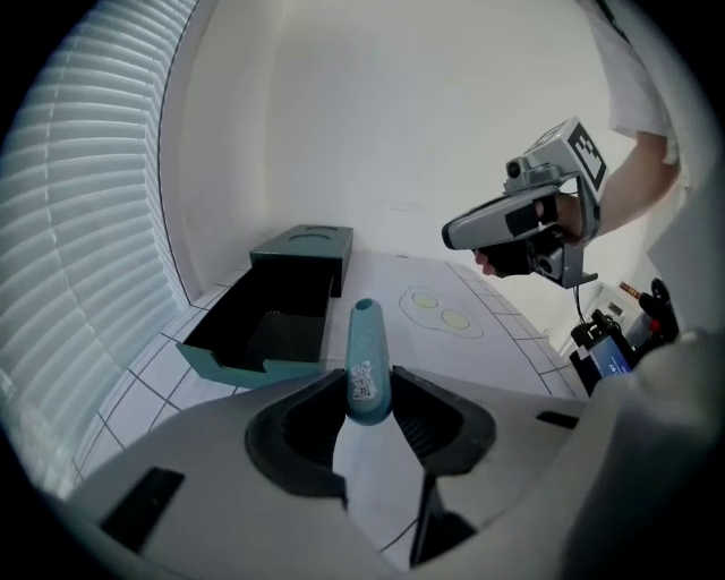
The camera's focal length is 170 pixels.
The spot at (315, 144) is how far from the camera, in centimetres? 34
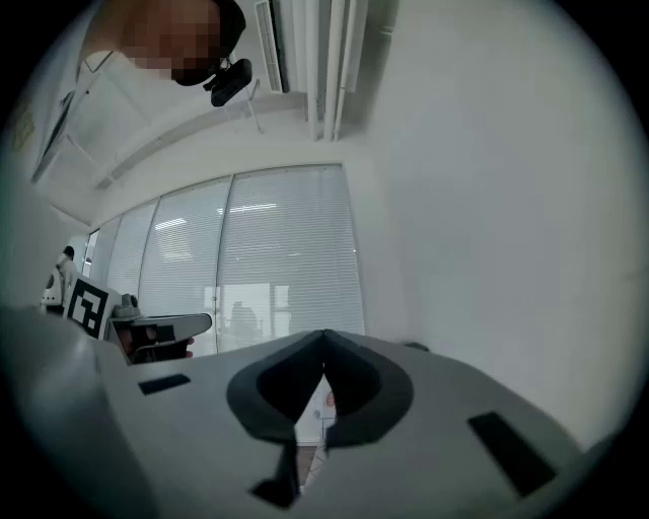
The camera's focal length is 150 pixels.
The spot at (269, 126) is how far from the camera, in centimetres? 145
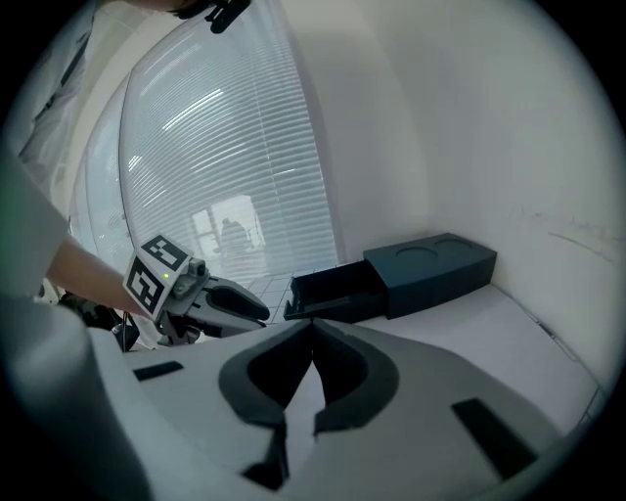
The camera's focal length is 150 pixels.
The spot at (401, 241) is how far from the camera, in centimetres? 41
